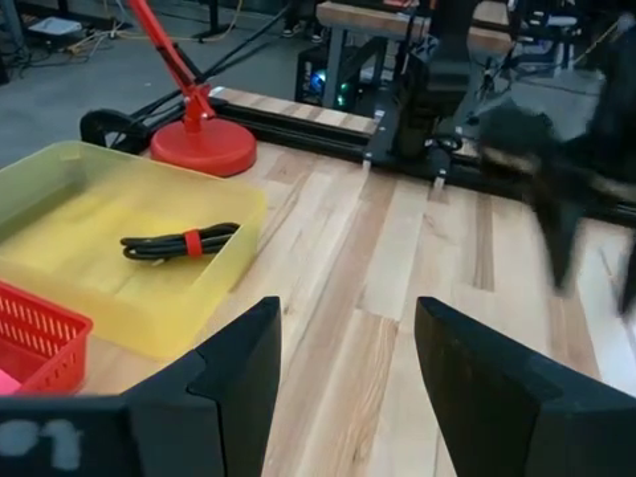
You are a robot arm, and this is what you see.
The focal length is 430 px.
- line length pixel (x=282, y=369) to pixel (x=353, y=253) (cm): 17
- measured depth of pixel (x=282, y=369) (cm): 35
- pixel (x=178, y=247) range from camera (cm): 42
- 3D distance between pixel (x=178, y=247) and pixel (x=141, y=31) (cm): 448
